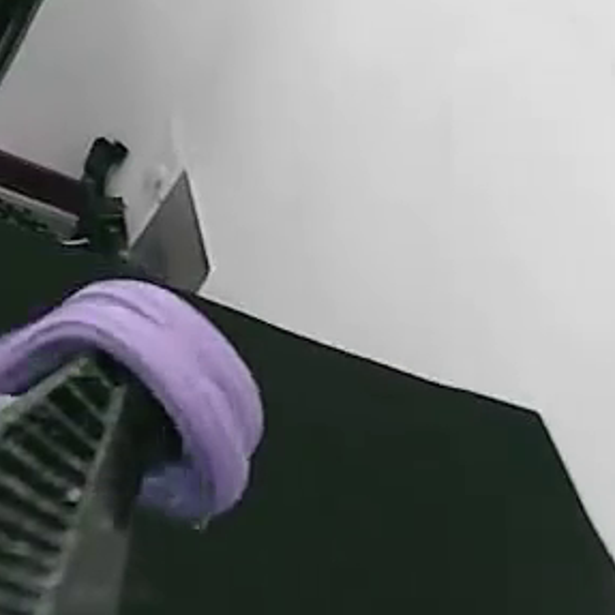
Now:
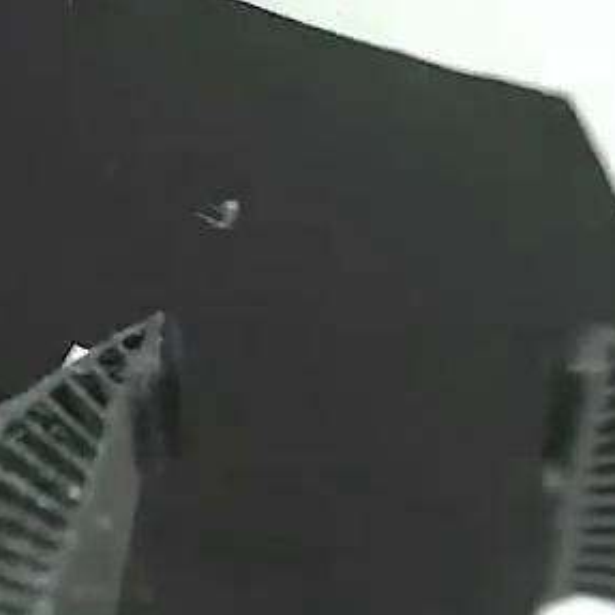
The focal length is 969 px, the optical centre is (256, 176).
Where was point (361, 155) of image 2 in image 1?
[340, 461]
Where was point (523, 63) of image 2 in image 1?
[499, 375]
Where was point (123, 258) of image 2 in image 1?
hidden
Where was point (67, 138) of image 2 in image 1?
hidden
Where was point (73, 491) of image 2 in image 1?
on the gripper
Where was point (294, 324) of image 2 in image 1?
out of view
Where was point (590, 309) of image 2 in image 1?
out of view
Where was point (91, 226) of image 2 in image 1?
hidden
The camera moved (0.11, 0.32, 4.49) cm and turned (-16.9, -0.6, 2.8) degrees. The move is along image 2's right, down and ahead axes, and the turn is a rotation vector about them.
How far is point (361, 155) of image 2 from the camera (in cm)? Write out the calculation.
In image 1: (340, 461)
Lens distortion: small
Corrected for the turn = (340, 461) rotated by (16.9, 0.6, -2.8) degrees = (353, 163)
Disparity in x = 353 - 361 = -8 px, too small to triangulate
Depth ≈ 47.0 cm
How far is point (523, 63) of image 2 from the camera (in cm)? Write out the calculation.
In image 1: (499, 375)
Lens distortion: small
Corrected for the turn = (499, 375) rotated by (16.9, 0.6, -2.8) degrees = (509, 74)
Disparity in x = 509 - 523 = -14 px
Pixels from centre = 509 - 256 = 253 px
Depth = (focal length × move right - pixels from centre × move ahead) / disparity = (969 × 0.11 - 253 × 4.49) / (-14) = (106.59 - 1135.97) / (-14) = -1029.38 / (-14) = 73.5 cm
